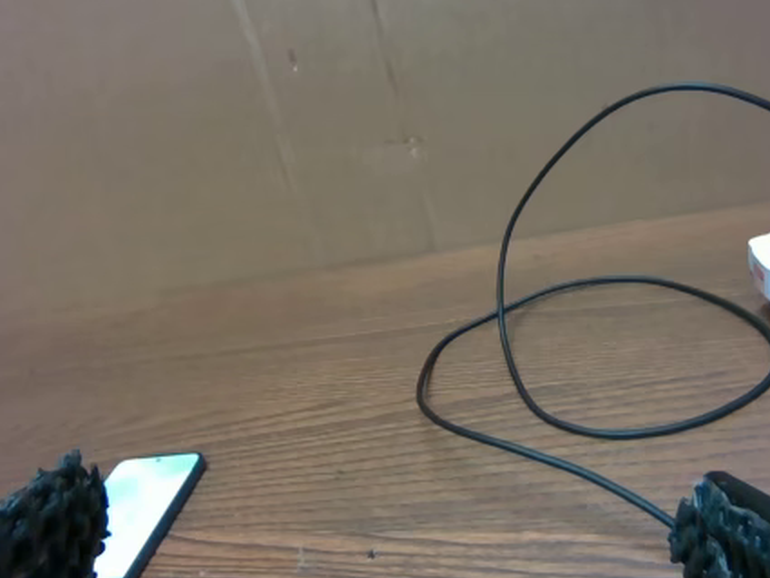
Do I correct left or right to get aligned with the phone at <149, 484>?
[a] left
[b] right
a
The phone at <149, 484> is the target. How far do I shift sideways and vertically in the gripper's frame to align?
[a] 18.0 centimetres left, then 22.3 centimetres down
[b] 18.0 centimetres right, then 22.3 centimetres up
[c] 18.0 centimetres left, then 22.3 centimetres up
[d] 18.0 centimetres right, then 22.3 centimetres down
a
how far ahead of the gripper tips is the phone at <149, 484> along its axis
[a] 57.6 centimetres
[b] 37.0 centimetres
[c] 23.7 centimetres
c
